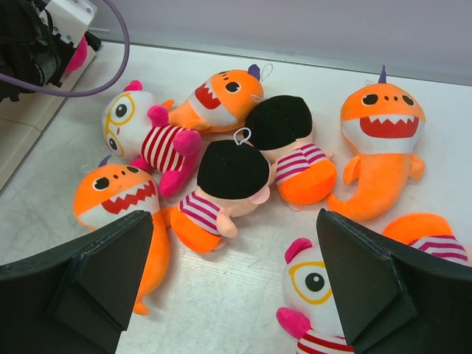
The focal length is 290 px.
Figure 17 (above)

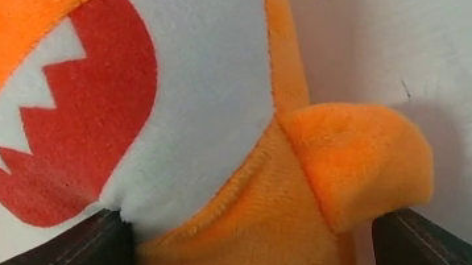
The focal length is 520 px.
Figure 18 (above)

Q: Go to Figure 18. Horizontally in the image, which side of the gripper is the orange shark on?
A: left
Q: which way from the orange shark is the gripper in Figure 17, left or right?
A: left
